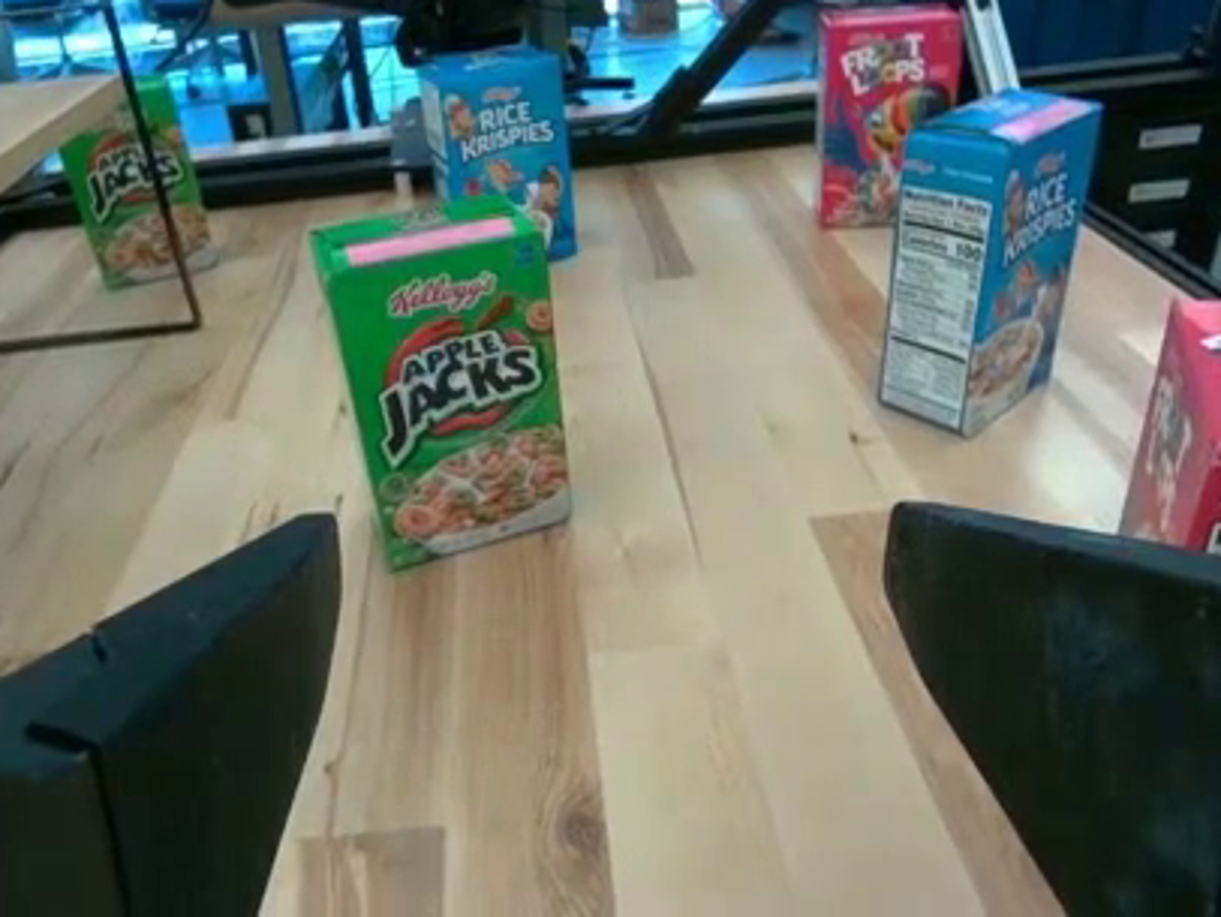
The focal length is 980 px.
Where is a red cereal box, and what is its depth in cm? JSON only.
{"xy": [888, 85], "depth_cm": 55.6}
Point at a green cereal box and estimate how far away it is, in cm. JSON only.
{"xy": [434, 275], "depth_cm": 31.2}
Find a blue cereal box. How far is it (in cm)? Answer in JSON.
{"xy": [996, 178], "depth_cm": 34.5}
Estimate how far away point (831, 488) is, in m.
0.38
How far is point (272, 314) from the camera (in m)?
0.58
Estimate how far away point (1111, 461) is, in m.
0.38
